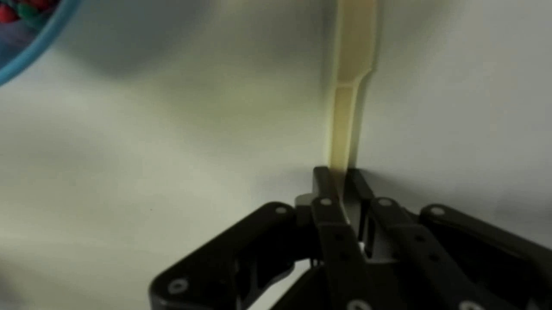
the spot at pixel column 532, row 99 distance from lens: 157 mm
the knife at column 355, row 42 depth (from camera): 144 mm
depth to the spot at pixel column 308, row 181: 182 mm
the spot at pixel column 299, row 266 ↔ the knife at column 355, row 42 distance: 142 mm
